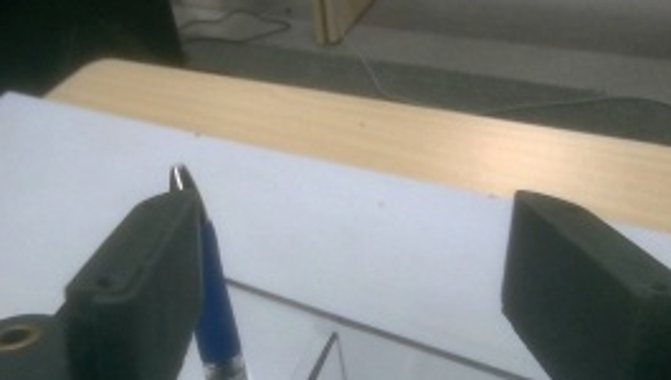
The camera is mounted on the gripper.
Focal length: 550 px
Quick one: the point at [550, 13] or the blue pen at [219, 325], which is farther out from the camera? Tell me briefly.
Looks like the point at [550, 13].
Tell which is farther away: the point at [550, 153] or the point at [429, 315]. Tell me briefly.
The point at [550, 153] is further away.
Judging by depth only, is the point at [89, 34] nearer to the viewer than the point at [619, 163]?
No
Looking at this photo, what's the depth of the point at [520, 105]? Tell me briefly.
It's 60.1 in away.
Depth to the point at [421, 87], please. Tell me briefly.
Close to 63.8 in.
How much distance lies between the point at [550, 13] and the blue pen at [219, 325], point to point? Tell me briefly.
78.0 in or so.
